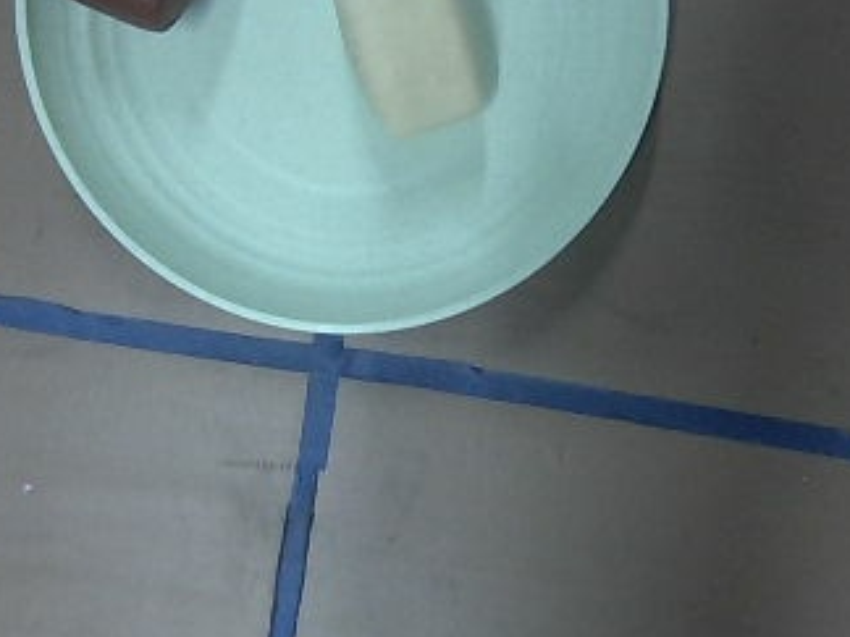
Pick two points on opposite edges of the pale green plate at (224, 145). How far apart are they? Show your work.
Real size ≈ 19.7 cm
Edge pixels: (19, 26), (665, 26)
Apparent size = 665 - 19 = 646 px
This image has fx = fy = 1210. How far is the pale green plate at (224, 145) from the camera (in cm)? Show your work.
Depth = focal length * real size / apparent size = 1210 * 19.7 / 646 = 36.9 cm
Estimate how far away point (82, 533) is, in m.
0.415
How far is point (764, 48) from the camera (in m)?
0.396
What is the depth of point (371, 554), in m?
0.416
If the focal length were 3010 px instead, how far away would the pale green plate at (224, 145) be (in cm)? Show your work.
Depth = focal length * real size / apparent size = 3010 * 19.7 / 646 = 91.8 cm
